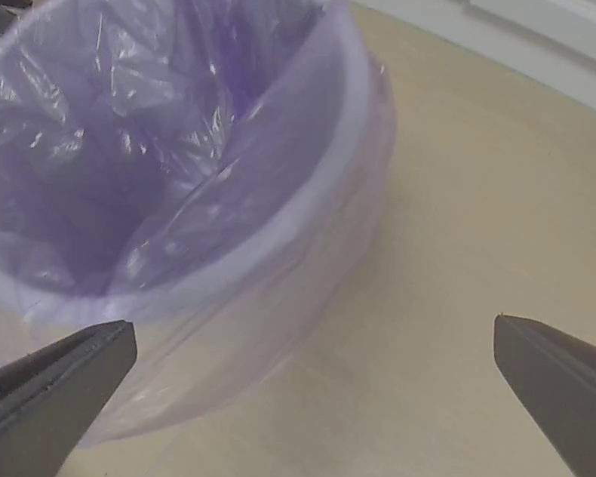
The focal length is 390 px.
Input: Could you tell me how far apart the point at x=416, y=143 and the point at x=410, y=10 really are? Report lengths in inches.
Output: 8.1 in.
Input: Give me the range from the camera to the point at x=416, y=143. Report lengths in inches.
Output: 16.5 in.
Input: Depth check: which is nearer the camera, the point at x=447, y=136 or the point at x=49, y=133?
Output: The point at x=49, y=133.
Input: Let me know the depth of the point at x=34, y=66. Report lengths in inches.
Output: 8.1 in.
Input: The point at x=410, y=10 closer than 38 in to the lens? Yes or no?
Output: Yes.
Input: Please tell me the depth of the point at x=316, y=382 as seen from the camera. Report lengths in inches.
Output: 13.6 in.
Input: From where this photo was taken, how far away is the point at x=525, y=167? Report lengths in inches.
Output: 15.6 in.
